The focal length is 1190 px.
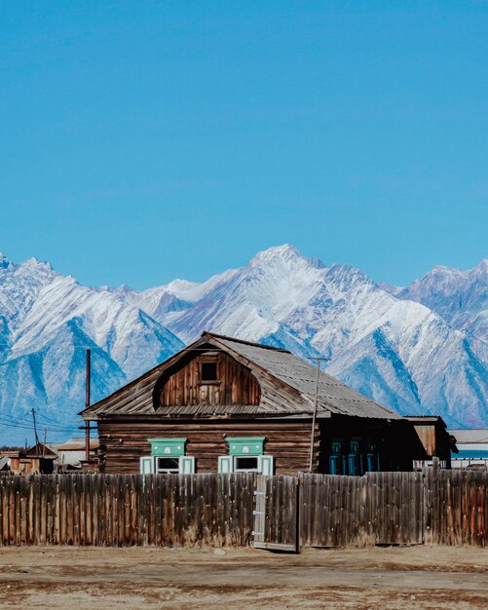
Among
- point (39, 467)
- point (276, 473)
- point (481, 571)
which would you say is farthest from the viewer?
point (39, 467)

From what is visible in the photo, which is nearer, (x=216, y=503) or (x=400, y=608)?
(x=400, y=608)

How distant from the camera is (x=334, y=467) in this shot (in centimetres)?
4366

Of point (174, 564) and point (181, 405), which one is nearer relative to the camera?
point (174, 564)

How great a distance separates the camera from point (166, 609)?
20.9 m

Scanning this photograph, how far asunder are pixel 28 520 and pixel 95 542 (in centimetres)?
188

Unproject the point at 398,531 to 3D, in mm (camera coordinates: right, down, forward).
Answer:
(3939, 5759, 30297)

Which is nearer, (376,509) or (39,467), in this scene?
(376,509)

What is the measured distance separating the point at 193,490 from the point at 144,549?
192 centimetres

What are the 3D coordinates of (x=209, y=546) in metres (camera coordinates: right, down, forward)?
(-0.87, 6.14, 30.36)

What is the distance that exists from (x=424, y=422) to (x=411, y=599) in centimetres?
3420

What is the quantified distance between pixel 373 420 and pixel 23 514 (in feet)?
63.6

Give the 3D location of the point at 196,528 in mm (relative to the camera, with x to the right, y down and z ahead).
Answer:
(-1224, 5732, 30547)

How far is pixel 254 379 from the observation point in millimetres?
43438

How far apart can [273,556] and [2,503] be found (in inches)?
291

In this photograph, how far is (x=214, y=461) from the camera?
42.9 meters

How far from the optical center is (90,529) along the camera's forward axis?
1210 inches

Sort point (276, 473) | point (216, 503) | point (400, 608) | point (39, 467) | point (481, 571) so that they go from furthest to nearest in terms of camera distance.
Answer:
1. point (39, 467)
2. point (276, 473)
3. point (216, 503)
4. point (481, 571)
5. point (400, 608)

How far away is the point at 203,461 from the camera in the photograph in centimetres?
4312

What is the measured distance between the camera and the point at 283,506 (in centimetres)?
3000

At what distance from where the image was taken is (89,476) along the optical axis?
30844mm

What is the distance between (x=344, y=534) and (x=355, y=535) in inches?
11.3

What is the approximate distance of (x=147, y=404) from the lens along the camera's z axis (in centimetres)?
4397
